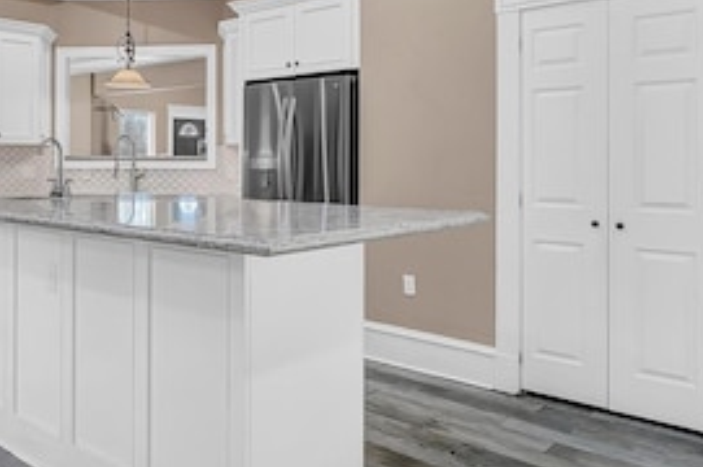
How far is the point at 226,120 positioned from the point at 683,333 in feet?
12.0

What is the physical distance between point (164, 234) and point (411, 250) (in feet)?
8.49

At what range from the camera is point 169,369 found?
2.30 metres

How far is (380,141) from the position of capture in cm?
448

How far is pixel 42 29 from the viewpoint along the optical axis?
18.9ft

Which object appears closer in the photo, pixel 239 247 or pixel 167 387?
pixel 239 247

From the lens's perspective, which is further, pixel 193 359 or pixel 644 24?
pixel 644 24

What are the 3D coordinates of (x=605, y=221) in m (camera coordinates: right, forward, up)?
(1.18, 3.87, 0.08)

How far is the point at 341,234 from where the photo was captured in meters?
2.04

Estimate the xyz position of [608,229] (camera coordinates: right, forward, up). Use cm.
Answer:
(119, 387, 5)

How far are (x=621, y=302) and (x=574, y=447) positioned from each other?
78cm

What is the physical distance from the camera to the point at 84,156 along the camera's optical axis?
21.0ft

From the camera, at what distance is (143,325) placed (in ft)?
7.69

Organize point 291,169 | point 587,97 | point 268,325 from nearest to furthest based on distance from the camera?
point 268,325, point 587,97, point 291,169

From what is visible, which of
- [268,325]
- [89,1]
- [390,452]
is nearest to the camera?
[268,325]

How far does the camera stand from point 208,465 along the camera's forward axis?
7.34 ft

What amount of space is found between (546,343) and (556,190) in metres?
0.79

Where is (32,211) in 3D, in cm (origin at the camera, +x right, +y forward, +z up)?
(-130, 273, 8)

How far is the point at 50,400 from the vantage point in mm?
2694

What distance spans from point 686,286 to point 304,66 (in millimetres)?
2499

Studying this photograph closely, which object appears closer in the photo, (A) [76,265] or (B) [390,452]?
(A) [76,265]

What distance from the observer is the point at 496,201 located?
413cm

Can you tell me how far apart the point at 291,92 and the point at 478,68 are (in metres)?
1.31
